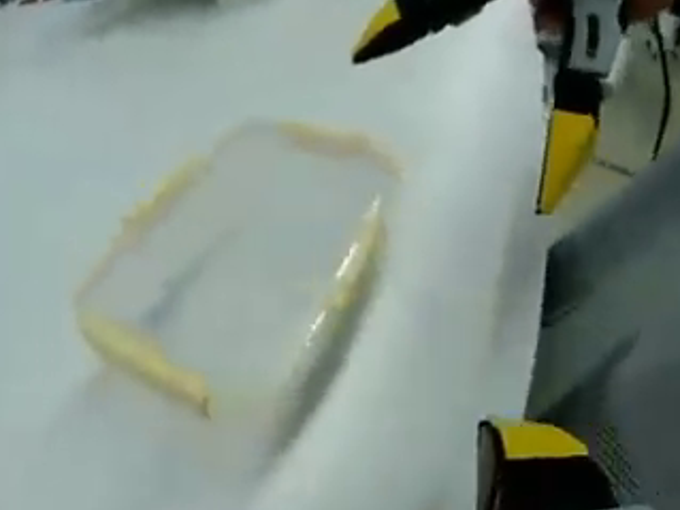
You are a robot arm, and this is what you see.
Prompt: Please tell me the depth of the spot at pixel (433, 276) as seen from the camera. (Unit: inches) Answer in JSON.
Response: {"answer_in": 11.6}

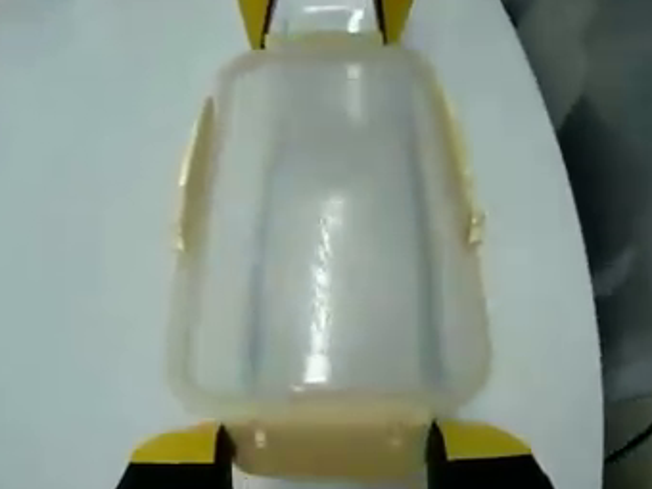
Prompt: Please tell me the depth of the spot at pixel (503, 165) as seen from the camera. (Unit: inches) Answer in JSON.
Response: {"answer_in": 10.9}

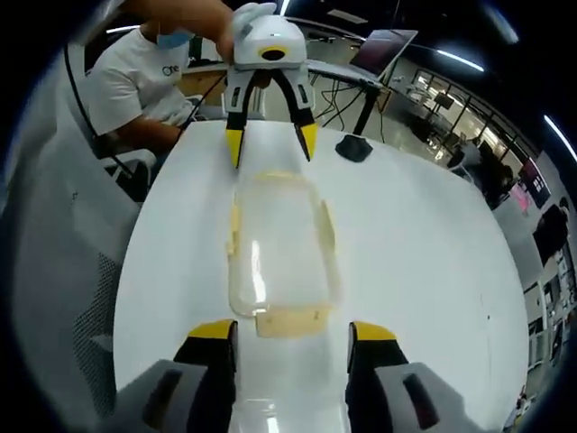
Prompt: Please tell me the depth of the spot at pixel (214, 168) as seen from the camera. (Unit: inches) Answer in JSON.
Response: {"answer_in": 10.2}

